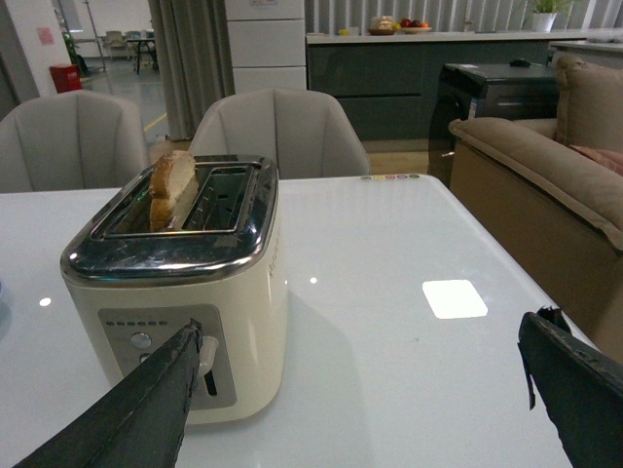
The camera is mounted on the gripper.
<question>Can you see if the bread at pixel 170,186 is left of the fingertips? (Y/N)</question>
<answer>Y.</answer>
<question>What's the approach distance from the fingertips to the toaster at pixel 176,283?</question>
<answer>Approx. 12.7 centimetres.</answer>
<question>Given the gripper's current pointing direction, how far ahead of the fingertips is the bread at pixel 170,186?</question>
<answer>Approx. 23.0 centimetres.</answer>
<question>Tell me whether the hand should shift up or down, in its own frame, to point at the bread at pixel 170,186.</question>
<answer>Down.</answer>
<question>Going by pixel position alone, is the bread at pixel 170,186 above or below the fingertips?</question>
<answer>Above.</answer>
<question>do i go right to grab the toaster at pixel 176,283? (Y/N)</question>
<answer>N.</answer>
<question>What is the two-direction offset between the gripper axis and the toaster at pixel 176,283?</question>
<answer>Left 9.7 centimetres, down 8.1 centimetres.</answer>
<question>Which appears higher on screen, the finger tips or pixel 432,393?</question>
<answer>The finger tips.</answer>
